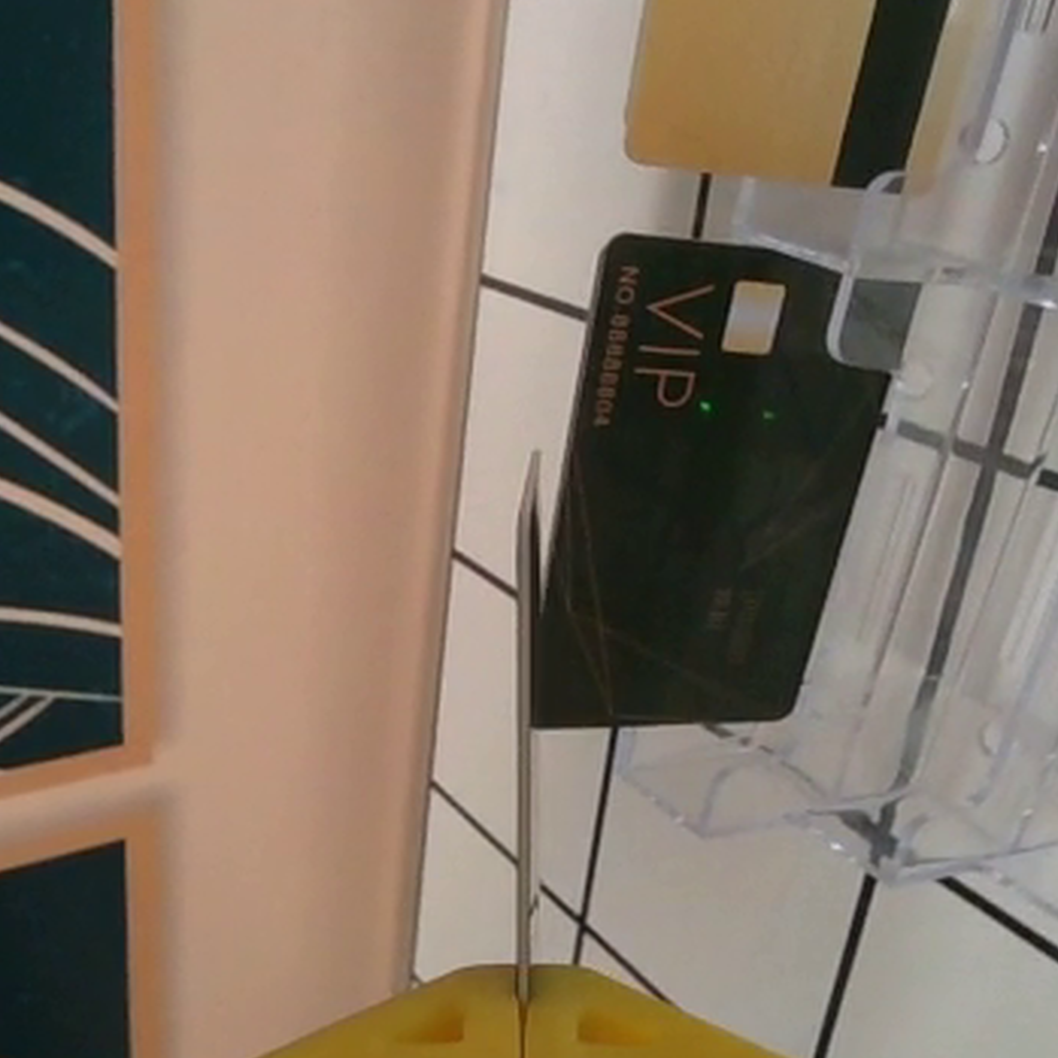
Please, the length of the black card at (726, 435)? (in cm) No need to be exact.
Around 8 cm, longest side.
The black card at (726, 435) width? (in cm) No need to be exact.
5 cm or so.
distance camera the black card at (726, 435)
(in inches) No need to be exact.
Close to 8 in.
